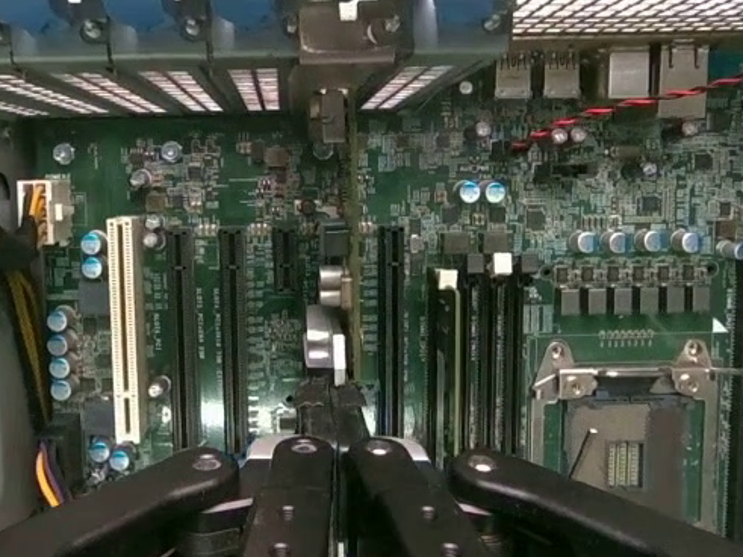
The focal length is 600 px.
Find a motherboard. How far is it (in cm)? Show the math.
Position in the image: (534, 304)
Endpoints: (45, 271), (737, 302)
Size in the image = √((737 − 45)² + (302 − 271)²) = 693 px
True size ≈ 27.5 cm
Distance from the camera = focal length × true size / size in the image = 600 × 27.5 / 693 = 23.8 cm
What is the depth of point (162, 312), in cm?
23.3
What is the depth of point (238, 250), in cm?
23.0
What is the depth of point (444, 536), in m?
0.079
